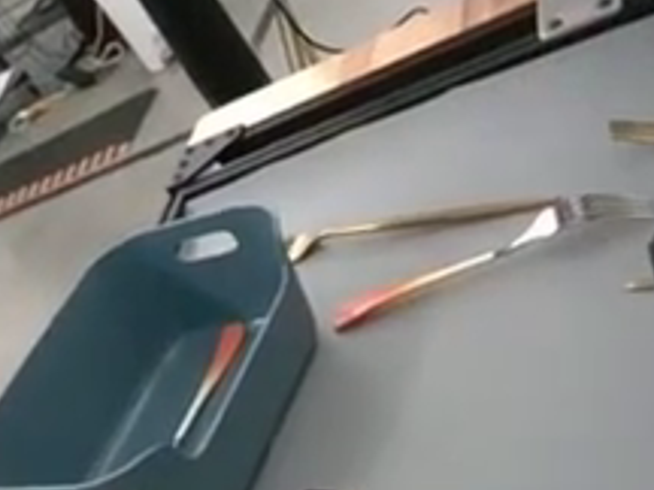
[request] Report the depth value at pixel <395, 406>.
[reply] roughly 48.2 centimeters
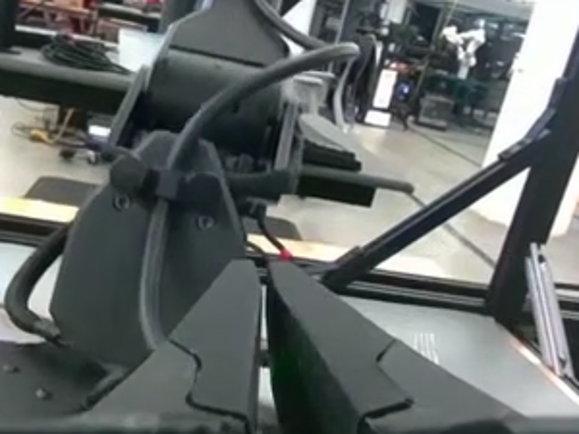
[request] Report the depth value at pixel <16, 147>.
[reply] roughly 352.7 centimeters
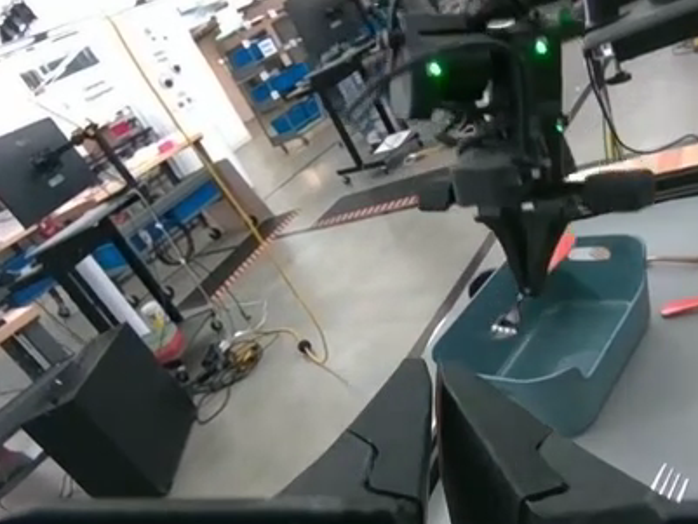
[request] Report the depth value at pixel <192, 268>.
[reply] roughly 436.8 centimeters
